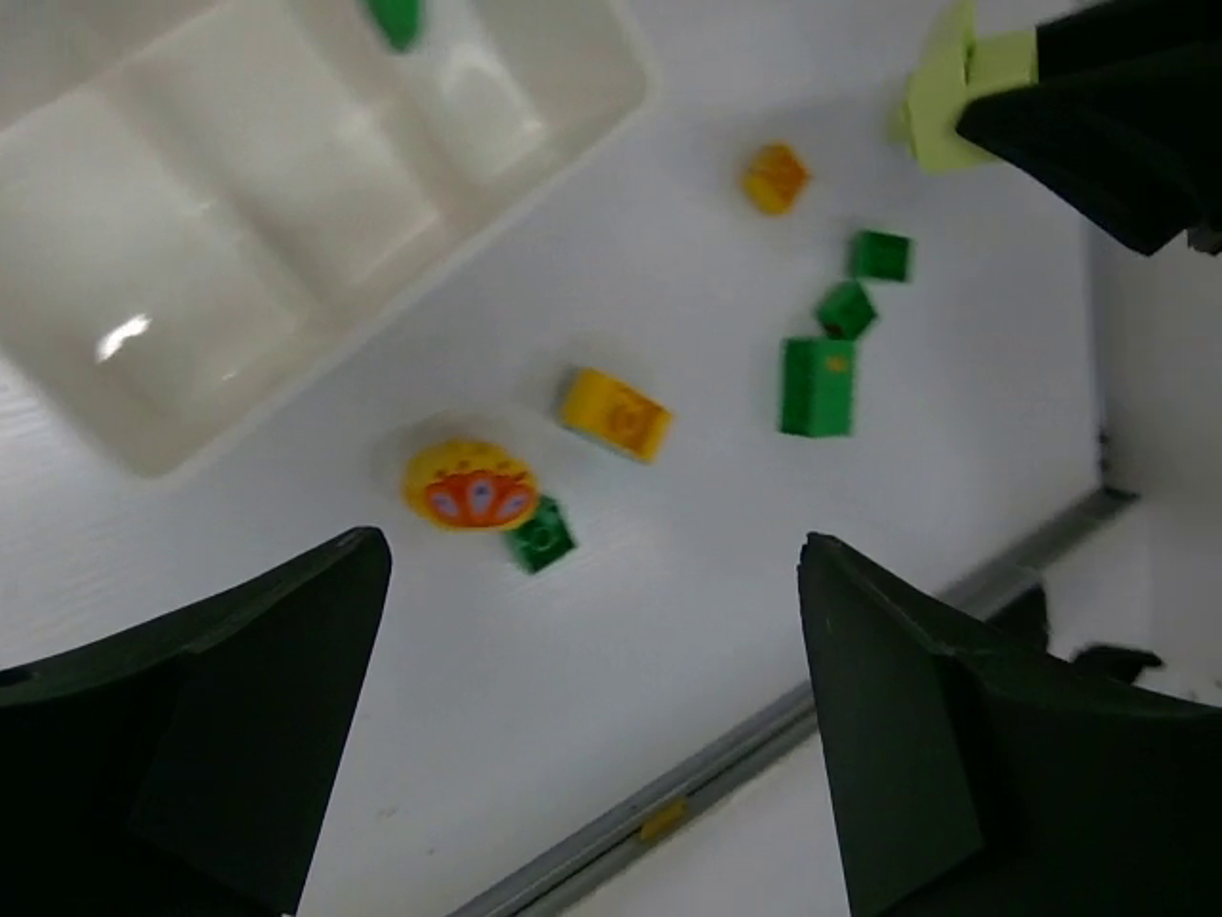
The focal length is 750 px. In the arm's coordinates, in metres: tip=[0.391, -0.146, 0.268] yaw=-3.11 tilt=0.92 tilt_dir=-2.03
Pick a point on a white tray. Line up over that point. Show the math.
White tray: at (231, 176)
Going straight down, the gripper lands at: (330, 451)
Error right in the image ≈ -0.039 m
Error up in the image ≈ 0.122 m
Image right, in the arm's axes = (cos(yaw), sin(yaw)) = (cos(-3.11), sin(-3.11)) = (-1.000, -0.032)
Image up, in the arm's axes = (-sin(yaw), cos(yaw)) = (0.032, -1.000)
Move = error right · image right + error up · image up = -0.039 · (-1.000, -0.032) + 0.122 · (0.032, -1.000) = (0.043, -0.121) m
New position = tip + move = (0.391, -0.146) + (0.043, -0.121) = (0.434, -0.267) m
Distance to move = √(0.043² + (-0.121)²) = 0.128 m
Lined up already (within 0.02 m)? 0.128 ≥ 0.02, so no
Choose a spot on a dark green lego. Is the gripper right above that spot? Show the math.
Dark green lego: at (541, 543)
Going straight down, the gripper lands at: (330, 451)
Error right in the image ≈ 0.106 m
Error up in the image ≈ -0.053 m
Image right, in the arm's axes = (cos(yaw), sin(yaw)) = (cos(-3.11), sin(-3.11)) = (-1.000, -0.032)
Image up, in the arm's axes = (-sin(yaw), cos(yaw)) = (0.032, -1.000)
Move = error right · image right + error up · image up = 0.106 · (-1.000, -0.032) + (-0.053) · (0.032, -1.000) = (-0.108, 0.050) m
New position = tip + move = (0.391, -0.146) + (-0.108, 0.050) = (0.283, -0.096) m
Distance to move = √((-0.108)² + 0.050²) = 0.119 m
Lined up (within 0.02 m)? 0.119 ≥ 0.02, so no
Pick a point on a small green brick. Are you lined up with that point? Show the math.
Small green brick: at (846, 314)
Going straight down, the gripper lands at: (330, 451)
Error right in the image ≈ 0.327 m
Error up in the image ≈ 0.082 m
Image right, in the arm's axes = (cos(yaw), sin(yaw)) = (cos(-3.11), sin(-3.11)) = (-1.000, -0.032)
Image up, in the arm's axes = (-sin(yaw), cos(yaw)) = (0.032, -1.000)
Move = error right · image right + error up · image up = 0.327 · (-1.000, -0.032) + 0.082 · (0.032, -1.000) = (-0.324, -0.092) m
New position = tip + move = (0.391, -0.146) + (-0.324, -0.092) = (0.067, -0.238) m
Distance to move = √((-0.324)² + (-0.092)²) = 0.337 m
Lined up (within 0.02 m)? 0.337 ≥ 0.02, so no
